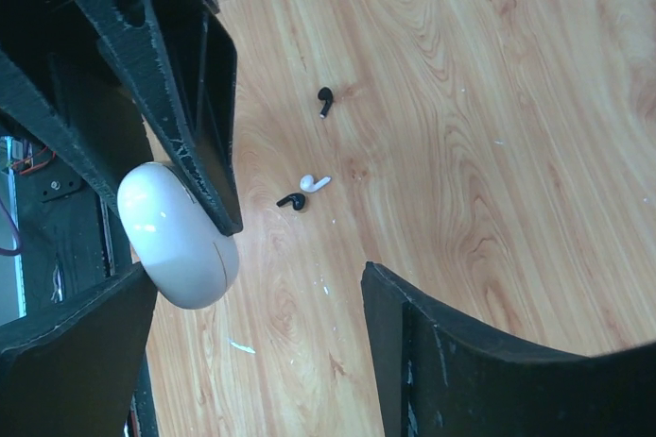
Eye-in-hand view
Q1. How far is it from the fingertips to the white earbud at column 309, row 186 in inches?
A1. about 11.2 inches

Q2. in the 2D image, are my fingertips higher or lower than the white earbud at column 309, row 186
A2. lower

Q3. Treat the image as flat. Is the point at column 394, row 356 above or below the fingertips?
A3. below

